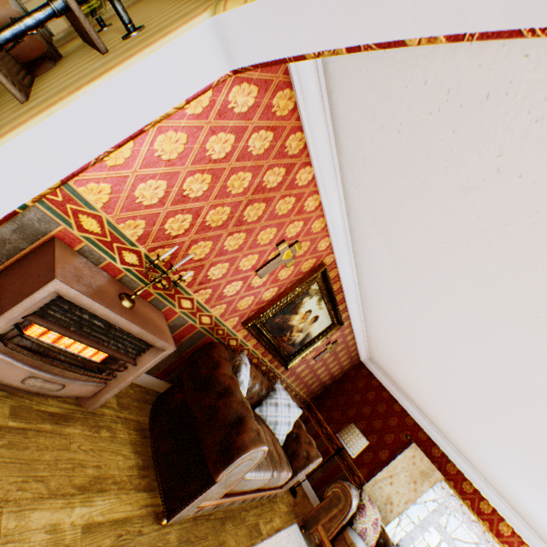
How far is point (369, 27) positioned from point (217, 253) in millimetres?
2153

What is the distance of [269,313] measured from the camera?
12.5 feet

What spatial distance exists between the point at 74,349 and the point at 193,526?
2023 mm

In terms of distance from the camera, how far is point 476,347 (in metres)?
2.69

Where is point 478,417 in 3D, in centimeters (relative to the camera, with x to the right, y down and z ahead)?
(279, 197, 373)

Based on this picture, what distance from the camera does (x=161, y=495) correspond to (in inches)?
92.0

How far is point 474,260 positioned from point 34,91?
287 cm

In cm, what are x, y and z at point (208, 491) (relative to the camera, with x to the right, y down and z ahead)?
(-54, 180, 226)

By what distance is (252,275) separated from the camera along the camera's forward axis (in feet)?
10.6

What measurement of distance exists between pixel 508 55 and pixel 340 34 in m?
0.76

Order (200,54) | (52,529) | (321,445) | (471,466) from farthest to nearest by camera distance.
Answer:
(321,445)
(471,466)
(52,529)
(200,54)

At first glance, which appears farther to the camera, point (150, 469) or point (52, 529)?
point (150, 469)

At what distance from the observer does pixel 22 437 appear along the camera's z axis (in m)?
1.80

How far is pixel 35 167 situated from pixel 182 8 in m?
1.02

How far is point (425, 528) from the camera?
5418mm

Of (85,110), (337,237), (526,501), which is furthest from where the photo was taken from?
(526,501)

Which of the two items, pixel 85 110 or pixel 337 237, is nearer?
pixel 85 110

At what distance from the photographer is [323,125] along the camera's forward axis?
2.41 meters

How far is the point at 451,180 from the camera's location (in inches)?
68.4

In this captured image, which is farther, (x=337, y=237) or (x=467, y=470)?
(x=467, y=470)

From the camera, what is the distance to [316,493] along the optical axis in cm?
620

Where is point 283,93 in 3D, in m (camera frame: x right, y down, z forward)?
(0.08, -1.42, 2.16)

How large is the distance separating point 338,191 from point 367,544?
19.9 feet
